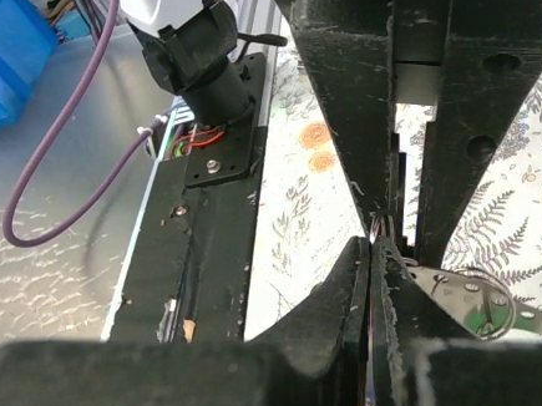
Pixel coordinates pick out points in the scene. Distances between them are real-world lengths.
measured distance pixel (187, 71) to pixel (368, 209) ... 39 centimetres
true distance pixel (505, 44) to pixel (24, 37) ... 87 centimetres
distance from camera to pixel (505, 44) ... 10 centimetres
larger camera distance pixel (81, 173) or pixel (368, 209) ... pixel (81, 173)
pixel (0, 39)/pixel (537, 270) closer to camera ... pixel (537, 270)
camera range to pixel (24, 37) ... 84 centimetres
